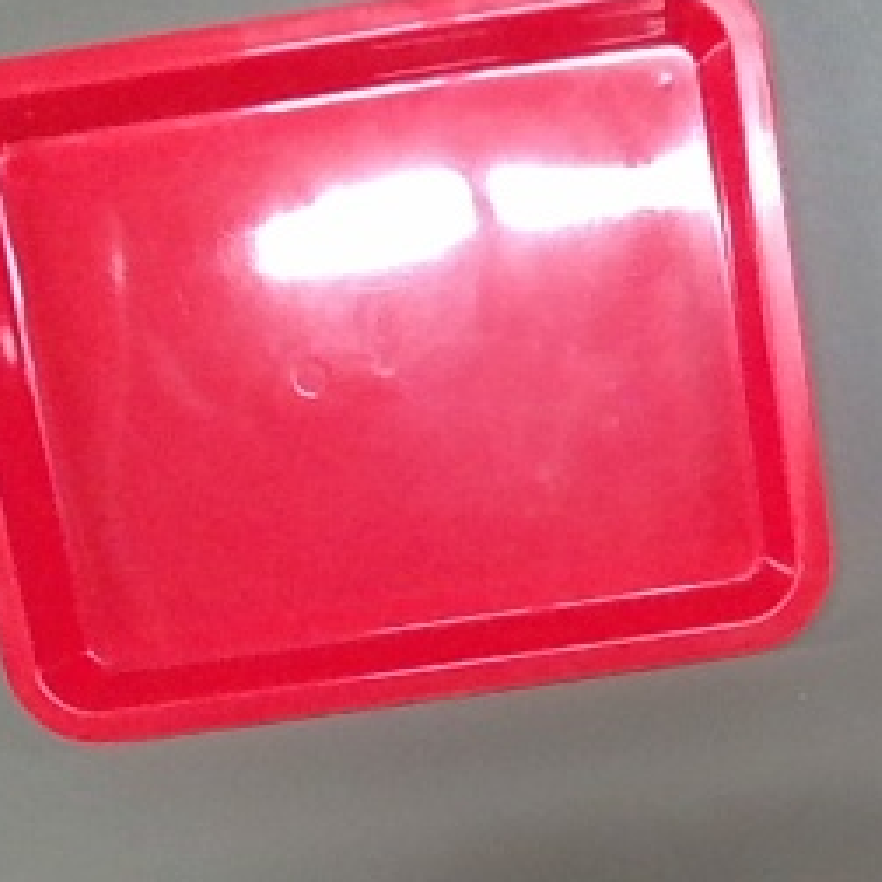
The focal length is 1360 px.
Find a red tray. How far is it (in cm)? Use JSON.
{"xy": [358, 348], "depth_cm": 54.6}
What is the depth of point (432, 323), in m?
0.55
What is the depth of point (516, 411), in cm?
55.0
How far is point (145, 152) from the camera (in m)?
0.53
